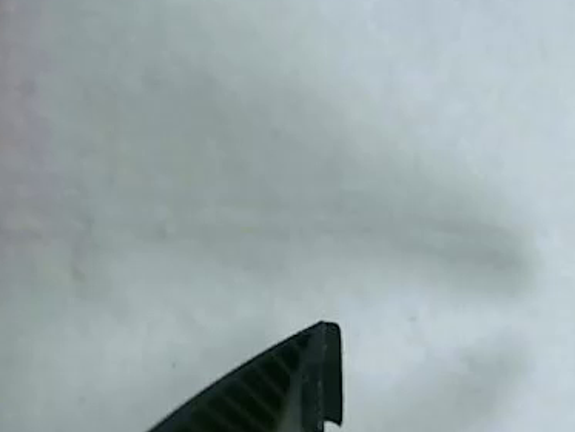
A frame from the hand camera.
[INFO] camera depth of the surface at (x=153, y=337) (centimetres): 15
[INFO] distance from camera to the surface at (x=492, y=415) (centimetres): 14
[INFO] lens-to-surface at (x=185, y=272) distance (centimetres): 14
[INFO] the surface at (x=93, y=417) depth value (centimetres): 15
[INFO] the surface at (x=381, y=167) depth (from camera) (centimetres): 13
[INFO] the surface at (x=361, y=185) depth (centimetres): 13
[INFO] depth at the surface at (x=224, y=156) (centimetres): 13
